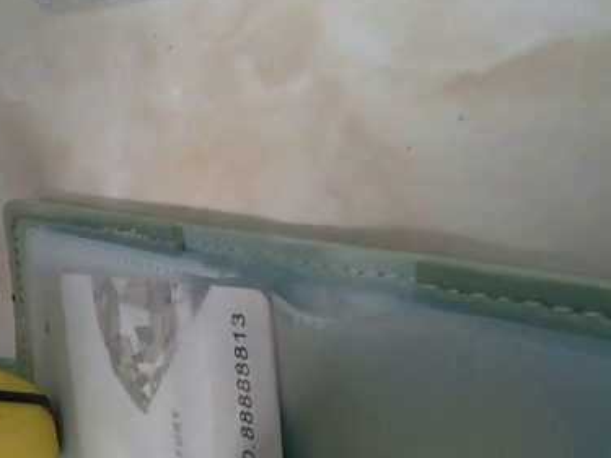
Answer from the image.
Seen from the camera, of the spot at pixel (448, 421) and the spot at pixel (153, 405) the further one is the spot at pixel (153, 405).
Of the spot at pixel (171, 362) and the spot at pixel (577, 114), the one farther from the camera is the spot at pixel (171, 362).
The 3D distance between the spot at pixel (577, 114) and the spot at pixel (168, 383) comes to seven centimetres.
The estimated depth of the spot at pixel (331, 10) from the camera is eight centimetres.
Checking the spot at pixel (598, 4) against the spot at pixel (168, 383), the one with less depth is the spot at pixel (598, 4).
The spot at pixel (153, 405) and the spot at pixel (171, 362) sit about one centimetre from each other.
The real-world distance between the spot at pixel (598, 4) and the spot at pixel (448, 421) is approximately five centimetres.
